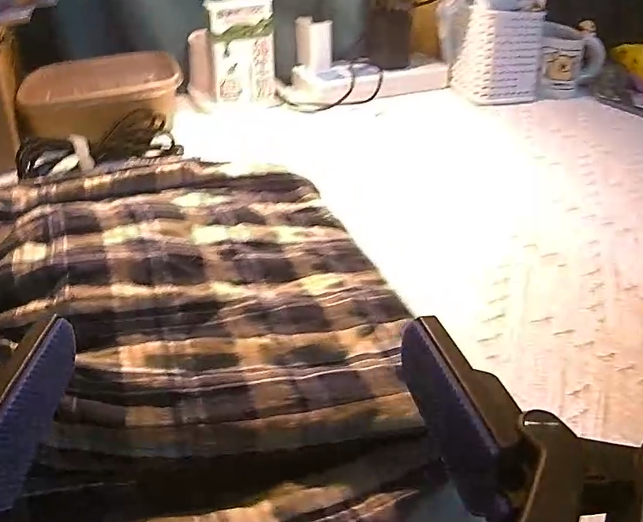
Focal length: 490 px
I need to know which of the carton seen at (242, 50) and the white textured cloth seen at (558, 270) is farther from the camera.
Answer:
The carton.
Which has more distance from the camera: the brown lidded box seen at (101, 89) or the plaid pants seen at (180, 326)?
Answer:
The brown lidded box.
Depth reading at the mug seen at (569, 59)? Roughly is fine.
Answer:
507 millimeters.
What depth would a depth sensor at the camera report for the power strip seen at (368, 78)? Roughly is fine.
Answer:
508 millimeters.
